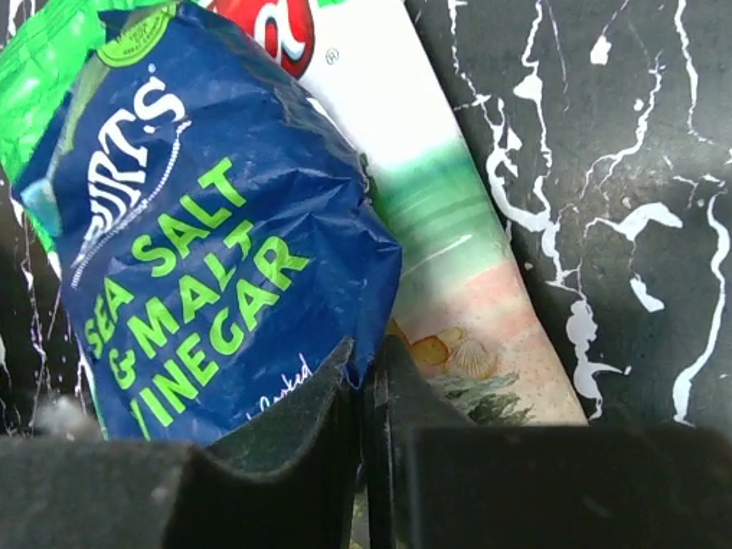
Q: Pixel column 262, row 323 is how far from pixel column 261, row 156 in centimetres? Round it. Spell it out.
A: four centimetres
Q: How far does the camera sit from pixel column 579, row 394 in centimetres? Round it. Spell it out.
A: sixteen centimetres
Q: What's the depth of pixel column 474, row 69 in this frame in centimetres? Round it. Spell it out.
A: seventeen centimetres
